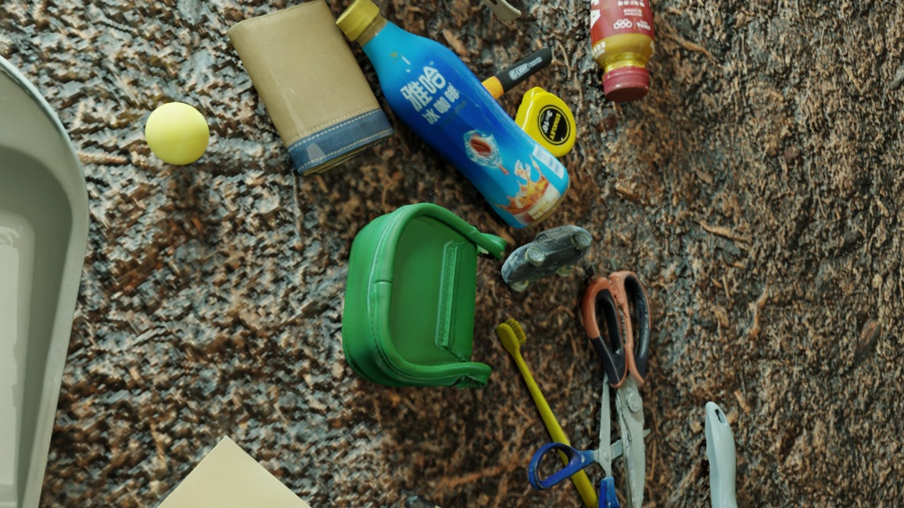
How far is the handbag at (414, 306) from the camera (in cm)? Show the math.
Edge pixels: (423, 202), (423, 386)
Actual size ≈ 13.6 cm
Size in the image = 386 − 202 = 184 px
Focal length ≈ 820 px
Depth = focal length × actual size ÷ size in the image = 820 × 13.6 ÷ 184 = 60.6 cm
